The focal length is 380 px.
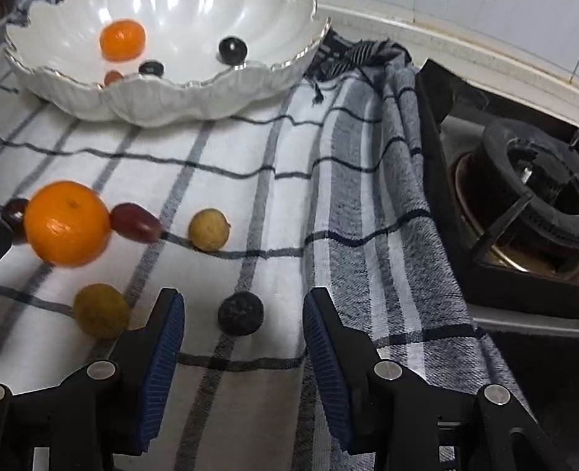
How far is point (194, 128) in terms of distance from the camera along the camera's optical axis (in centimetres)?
26.9

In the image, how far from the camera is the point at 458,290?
0.534ft

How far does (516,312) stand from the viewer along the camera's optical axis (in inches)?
7.25

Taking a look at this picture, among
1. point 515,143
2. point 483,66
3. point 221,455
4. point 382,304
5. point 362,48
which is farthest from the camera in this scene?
point 483,66

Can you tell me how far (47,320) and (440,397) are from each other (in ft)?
0.58

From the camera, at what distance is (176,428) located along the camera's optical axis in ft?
0.47

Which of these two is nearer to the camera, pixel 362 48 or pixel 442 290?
pixel 442 290

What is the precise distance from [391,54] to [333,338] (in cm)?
31.5

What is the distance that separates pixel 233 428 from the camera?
0.489 feet

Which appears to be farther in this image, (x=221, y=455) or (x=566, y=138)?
(x=566, y=138)

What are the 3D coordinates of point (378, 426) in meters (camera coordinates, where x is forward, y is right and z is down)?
(0.072, 0.020, 0.041)

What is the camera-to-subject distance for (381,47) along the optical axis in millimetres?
326

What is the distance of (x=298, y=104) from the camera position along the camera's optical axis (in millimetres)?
305

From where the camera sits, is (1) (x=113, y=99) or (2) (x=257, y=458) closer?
(2) (x=257, y=458)

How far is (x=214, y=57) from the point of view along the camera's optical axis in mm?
329

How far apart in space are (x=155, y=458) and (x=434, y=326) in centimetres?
13.5

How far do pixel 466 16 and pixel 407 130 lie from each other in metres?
0.27

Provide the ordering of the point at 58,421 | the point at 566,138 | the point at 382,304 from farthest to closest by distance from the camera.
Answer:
the point at 566,138, the point at 382,304, the point at 58,421

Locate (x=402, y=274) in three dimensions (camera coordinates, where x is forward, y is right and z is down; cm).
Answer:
(18.3, 5.6, 2.0)

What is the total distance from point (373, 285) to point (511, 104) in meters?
0.22

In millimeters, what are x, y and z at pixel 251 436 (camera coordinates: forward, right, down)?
(148, -14, 87)

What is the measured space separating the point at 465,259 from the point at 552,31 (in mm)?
415

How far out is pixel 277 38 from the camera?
33.8 cm
